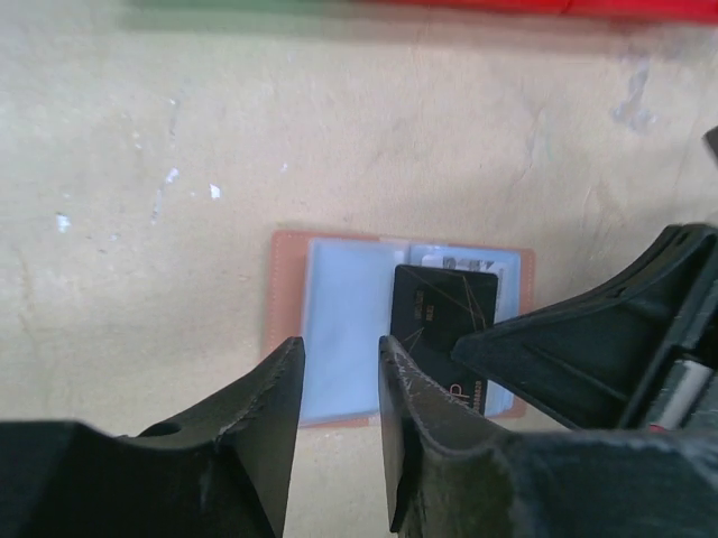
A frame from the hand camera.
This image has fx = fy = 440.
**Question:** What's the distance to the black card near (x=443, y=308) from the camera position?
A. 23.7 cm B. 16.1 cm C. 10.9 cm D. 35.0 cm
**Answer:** A

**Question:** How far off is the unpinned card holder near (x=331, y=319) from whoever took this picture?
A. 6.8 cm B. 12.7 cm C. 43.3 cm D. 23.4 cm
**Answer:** D

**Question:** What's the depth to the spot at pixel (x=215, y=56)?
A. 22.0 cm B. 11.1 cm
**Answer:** A

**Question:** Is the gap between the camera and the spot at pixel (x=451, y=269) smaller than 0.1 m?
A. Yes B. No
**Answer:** B

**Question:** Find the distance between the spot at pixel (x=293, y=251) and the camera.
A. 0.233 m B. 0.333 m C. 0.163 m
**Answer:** A

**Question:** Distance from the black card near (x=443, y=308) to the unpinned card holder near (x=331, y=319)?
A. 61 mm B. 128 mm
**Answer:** A

